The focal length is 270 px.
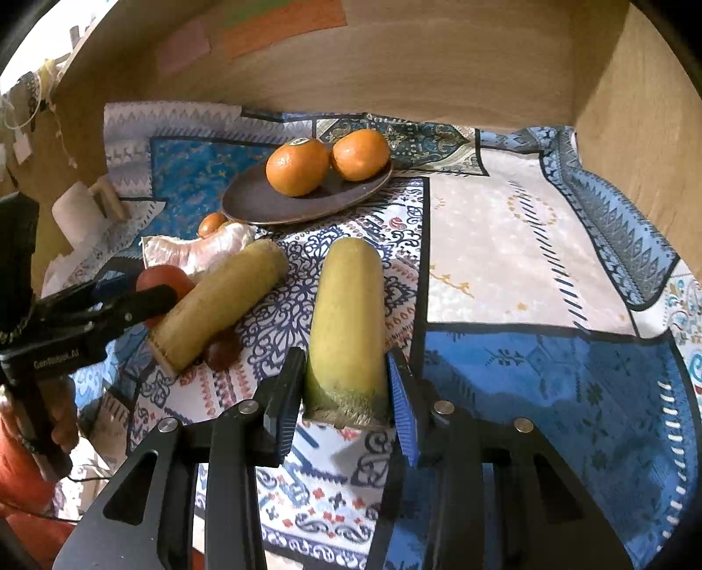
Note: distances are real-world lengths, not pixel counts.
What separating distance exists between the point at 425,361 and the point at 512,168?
1.015 ft

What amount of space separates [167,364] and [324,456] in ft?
0.348

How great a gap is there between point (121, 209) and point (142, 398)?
0.396m

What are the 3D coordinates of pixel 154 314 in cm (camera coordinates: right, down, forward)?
(-11.7, 1.5, 13.7)

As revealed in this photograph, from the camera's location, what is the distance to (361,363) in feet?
0.311

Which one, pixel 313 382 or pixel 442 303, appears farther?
pixel 442 303

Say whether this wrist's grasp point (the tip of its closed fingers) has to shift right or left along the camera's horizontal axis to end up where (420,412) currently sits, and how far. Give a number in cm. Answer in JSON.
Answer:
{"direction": "right", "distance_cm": 2.2}

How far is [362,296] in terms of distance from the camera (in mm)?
118

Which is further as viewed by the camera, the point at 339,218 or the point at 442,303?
the point at 339,218

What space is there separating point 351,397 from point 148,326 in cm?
13.8

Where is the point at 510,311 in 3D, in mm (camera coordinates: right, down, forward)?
(97, 13, 135)

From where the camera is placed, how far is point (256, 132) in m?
0.356

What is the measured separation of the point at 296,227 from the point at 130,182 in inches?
13.87

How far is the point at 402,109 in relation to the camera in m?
0.320

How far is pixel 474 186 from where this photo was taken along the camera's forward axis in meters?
0.248

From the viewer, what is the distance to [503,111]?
26.6 centimetres

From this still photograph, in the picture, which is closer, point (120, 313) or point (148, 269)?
point (120, 313)

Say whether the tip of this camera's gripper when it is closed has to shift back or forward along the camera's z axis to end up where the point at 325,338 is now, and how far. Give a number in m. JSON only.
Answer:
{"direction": "back", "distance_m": 0.026}

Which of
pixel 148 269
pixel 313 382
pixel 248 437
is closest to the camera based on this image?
pixel 248 437

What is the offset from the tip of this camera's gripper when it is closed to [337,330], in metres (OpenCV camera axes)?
(-0.004, -0.021, -0.025)

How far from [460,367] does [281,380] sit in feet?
0.273

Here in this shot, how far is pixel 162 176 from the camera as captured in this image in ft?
1.120

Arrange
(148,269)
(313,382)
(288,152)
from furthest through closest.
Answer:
(288,152), (148,269), (313,382)

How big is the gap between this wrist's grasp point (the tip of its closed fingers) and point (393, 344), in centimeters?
2.8

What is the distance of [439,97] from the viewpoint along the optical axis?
28.9 cm

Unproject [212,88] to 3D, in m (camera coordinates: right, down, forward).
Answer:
(-0.236, -0.364, 0.343)

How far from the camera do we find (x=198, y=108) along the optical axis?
284mm
